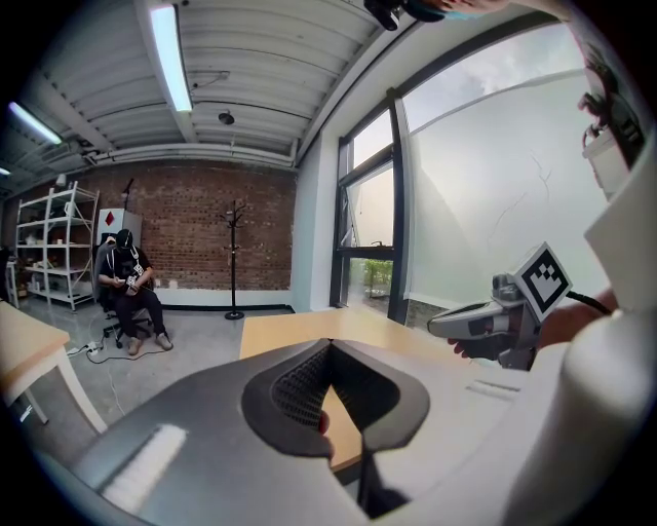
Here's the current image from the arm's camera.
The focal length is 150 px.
The distance between the camera and pixel column 396, row 264 comes out to 1.0 metres.
Pixel column 396, row 264 and pixel column 318, row 255 sit about 0.9 metres from each other.
Pixel column 318, row 255 is farther from the camera than pixel column 439, row 230 by 0.9 metres.
From the lens, pixel column 224, row 255 is about 2.2 metres away.
From pixel column 410, row 191 to pixel column 213, row 328 it is 2.6 metres.
Pixel column 213, row 328 sits 1.7 metres from the camera.
Measured from the camera, the farther of pixel column 410, row 191 and pixel column 262, row 227 is pixel column 262, row 227.
